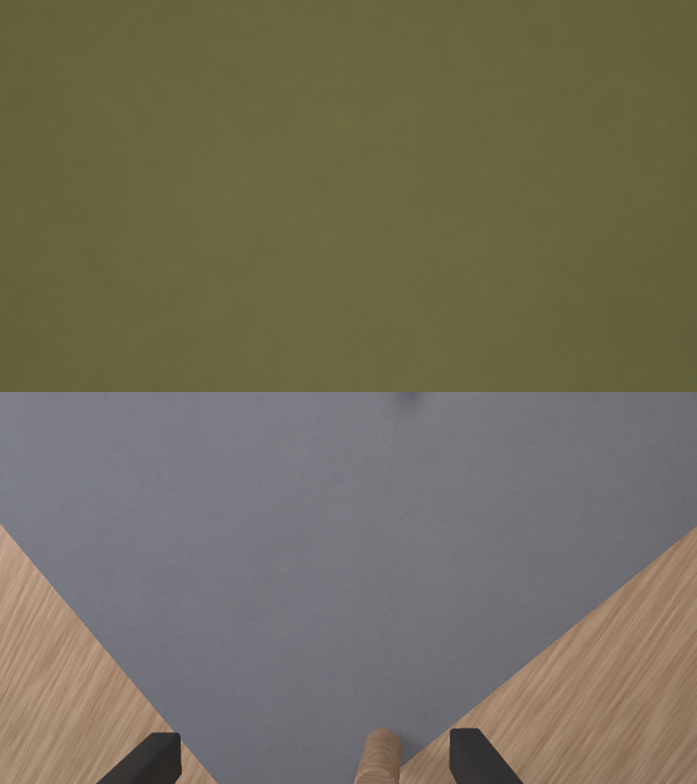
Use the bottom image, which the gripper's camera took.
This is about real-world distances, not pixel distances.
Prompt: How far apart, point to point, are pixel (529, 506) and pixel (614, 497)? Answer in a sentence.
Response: distance from pixel (529, 506) to pixel (614, 497) is roughly 4.9 centimeters

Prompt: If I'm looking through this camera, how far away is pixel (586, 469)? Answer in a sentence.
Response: The z-distance from the camera to pixel (586, 469) is 25.5 centimeters.

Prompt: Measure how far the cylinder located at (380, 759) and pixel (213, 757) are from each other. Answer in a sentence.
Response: The Euclidean distance from the cylinder located at (380, 759) to pixel (213, 757) measures 13.4 centimeters.

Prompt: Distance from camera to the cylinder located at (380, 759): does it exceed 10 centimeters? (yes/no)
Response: yes

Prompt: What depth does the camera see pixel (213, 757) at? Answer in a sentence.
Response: The estimated depth of pixel (213, 757) from the camera is 30.1 centimeters.

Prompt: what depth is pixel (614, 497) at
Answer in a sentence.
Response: In this image, the depth of pixel (614, 497) is roughly 25.4 centimeters.

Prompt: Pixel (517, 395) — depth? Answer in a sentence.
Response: Pixel (517, 395) appears at a camera distance of 25.9 centimeters.

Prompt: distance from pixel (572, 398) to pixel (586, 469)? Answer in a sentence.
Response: The 3D distance between pixel (572, 398) and pixel (586, 469) comes to 4.4 centimeters.

